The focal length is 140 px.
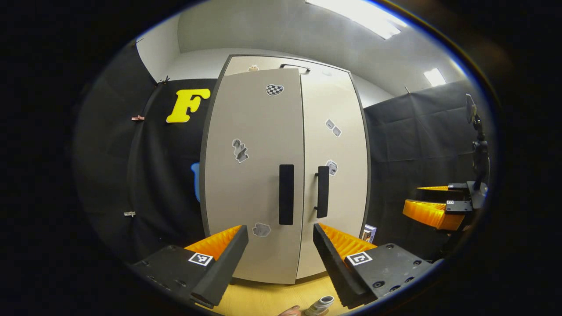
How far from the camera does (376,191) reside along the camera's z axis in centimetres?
110.9

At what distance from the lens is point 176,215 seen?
68.5 centimetres

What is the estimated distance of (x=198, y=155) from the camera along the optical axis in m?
0.797

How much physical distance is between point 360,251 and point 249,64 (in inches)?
25.30

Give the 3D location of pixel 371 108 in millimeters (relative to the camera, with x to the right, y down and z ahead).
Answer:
(1016, -649, 1225)

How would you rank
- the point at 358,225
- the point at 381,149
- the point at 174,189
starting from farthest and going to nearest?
the point at 381,149, the point at 174,189, the point at 358,225

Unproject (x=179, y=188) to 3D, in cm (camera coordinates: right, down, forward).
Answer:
(-64.9, 20.9, 72.3)

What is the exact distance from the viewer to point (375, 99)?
1775 millimetres

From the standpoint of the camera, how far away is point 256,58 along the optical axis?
0.433m

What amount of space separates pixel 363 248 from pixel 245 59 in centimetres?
68.9

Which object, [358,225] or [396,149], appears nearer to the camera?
[358,225]

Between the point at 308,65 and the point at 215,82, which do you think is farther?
the point at 215,82

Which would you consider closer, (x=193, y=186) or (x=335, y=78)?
(x=335, y=78)

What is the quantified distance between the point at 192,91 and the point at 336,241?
1209 mm

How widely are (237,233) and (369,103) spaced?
2373mm

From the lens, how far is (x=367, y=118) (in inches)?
50.61

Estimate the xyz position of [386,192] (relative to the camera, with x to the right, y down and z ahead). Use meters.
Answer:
(0.993, 0.348, 1.005)

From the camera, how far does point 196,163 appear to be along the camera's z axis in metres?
0.788

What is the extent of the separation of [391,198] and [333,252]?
4.412ft

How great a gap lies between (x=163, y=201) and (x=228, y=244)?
3.100 ft

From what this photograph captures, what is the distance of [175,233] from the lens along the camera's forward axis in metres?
0.655

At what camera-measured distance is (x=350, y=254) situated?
7.3 cm

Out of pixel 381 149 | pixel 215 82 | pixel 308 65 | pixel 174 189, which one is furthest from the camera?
pixel 381 149
